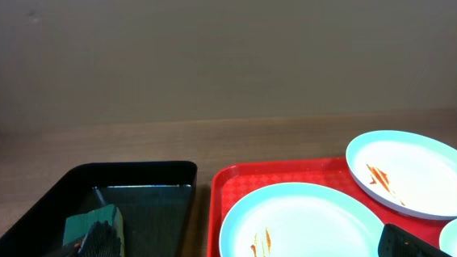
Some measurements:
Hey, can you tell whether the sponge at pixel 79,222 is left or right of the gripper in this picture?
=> left
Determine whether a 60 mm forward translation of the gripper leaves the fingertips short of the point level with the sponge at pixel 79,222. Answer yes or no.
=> Yes.
